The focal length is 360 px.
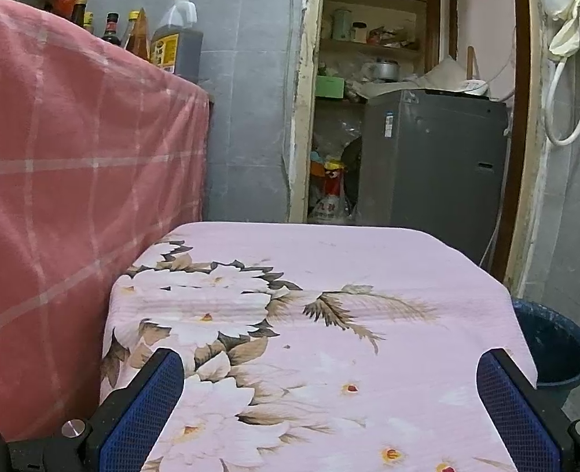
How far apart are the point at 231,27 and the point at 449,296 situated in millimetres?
813

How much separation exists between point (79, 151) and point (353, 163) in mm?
1627

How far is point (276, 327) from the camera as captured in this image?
294mm

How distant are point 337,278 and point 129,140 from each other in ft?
0.98

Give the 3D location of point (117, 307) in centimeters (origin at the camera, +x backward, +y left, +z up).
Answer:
(-30.8, 16.7, -6.6)

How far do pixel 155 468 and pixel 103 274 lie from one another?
254mm

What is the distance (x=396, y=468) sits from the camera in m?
0.15

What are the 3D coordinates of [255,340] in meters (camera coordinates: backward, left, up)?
(-0.275, 0.028, -0.083)

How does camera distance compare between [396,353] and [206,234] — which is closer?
[396,353]

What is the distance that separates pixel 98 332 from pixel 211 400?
19.9cm

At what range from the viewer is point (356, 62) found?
1996 millimetres

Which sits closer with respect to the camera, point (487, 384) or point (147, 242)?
point (487, 384)

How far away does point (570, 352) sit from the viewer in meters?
0.44

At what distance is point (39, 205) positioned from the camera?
23.7cm

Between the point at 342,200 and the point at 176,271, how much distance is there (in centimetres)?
152.9

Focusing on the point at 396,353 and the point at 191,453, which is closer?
the point at 191,453

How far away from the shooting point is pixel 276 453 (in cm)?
16.4

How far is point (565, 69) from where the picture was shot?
2.493 feet

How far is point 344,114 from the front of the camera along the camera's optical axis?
1.99 metres

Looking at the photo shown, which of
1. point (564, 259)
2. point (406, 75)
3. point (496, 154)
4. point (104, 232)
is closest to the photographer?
point (104, 232)

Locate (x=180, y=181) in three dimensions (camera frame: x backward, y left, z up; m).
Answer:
(-0.624, 0.200, 0.099)

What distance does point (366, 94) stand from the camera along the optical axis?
1887mm

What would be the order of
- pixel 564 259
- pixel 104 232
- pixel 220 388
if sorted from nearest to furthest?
1. pixel 220 388
2. pixel 104 232
3. pixel 564 259
